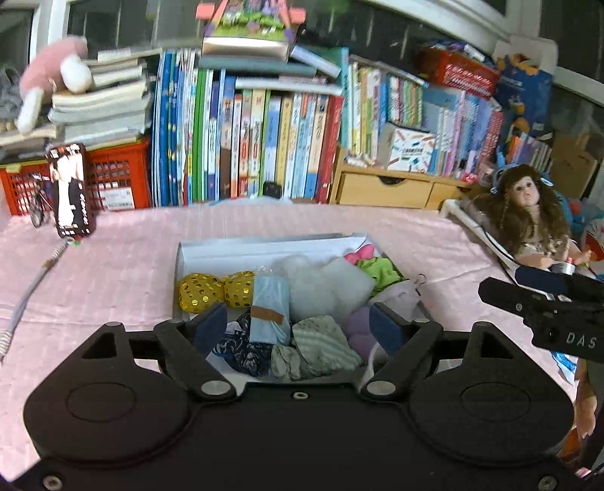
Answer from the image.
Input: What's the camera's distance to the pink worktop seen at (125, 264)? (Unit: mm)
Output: around 353 mm
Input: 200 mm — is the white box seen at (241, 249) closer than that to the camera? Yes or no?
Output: no
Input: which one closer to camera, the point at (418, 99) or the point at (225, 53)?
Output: the point at (225, 53)
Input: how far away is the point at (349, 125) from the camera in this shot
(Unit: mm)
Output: around 571 mm
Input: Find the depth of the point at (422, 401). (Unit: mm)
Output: around 50 mm
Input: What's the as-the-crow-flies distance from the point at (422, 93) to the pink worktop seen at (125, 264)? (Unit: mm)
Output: around 734 mm
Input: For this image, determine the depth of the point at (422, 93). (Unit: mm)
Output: around 599 mm
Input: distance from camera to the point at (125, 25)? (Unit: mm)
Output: around 480 mm
